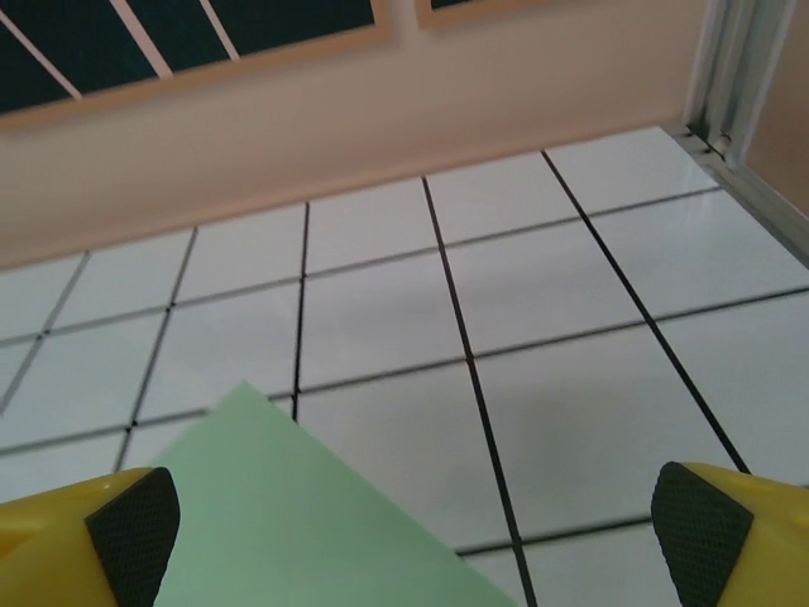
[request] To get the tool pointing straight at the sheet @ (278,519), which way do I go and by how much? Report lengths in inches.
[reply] left by 2.4; down by 4.8
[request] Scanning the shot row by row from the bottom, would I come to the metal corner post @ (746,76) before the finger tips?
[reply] no
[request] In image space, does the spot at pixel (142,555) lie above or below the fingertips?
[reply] below
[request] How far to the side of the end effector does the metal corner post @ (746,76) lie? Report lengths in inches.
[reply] right by 10.1
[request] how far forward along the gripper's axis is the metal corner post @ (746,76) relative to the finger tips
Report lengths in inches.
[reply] 13.6
